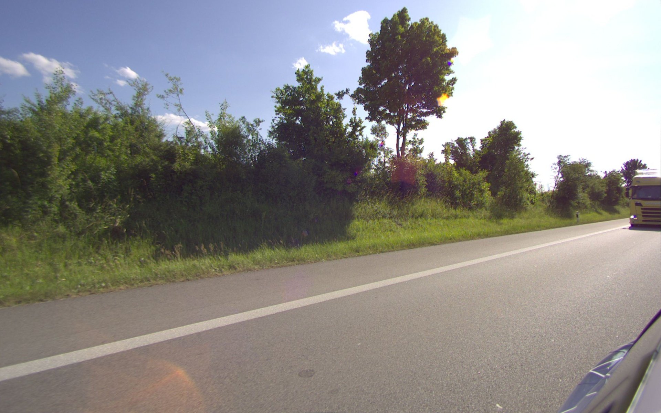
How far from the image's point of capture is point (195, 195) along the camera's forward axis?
36.9ft

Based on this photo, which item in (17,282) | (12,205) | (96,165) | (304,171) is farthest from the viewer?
(304,171)

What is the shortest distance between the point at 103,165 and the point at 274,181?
5625 mm

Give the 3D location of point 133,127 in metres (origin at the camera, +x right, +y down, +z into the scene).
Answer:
(-7.33, -2.73, 13.01)

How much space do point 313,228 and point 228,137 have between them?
4.44m

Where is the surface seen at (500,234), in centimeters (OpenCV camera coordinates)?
(836, 149, 1643)

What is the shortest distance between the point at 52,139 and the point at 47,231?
7.31 ft

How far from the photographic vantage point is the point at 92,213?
30.1ft

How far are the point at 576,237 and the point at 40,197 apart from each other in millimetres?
19352

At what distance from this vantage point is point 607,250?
10.9m

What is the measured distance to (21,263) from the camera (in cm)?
723

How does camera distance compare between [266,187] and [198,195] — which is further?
[266,187]

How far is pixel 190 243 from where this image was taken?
9.63 metres

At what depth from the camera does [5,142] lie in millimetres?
8625

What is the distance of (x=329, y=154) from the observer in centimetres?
1602

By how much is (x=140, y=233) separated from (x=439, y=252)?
27.7 feet

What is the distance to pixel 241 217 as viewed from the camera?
11.6 metres

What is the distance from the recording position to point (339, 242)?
12300 mm

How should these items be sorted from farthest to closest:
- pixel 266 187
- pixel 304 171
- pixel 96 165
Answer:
pixel 304 171 > pixel 266 187 > pixel 96 165

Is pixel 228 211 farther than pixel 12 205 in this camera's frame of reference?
Yes

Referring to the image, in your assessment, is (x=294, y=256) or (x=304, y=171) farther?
(x=304, y=171)

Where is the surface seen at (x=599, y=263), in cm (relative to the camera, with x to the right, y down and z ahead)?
(685, 147, 856)

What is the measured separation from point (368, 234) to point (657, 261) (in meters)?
8.43
